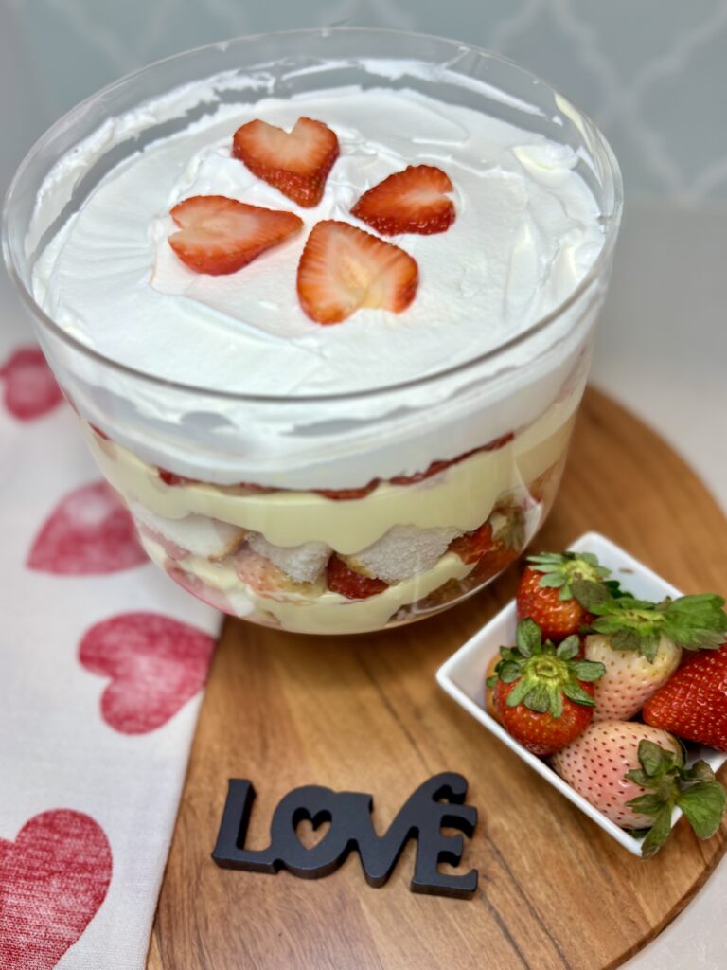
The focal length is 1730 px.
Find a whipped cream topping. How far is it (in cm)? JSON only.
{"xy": [264, 312], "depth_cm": 55.3}
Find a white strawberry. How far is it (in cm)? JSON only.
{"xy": [610, 766], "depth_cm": 57.3}
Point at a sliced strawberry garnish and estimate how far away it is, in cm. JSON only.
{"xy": [226, 232], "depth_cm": 57.2}
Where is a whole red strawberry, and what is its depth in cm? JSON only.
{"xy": [543, 691], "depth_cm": 57.7}
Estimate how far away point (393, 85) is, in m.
0.67
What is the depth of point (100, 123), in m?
0.65
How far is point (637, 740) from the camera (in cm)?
57.4
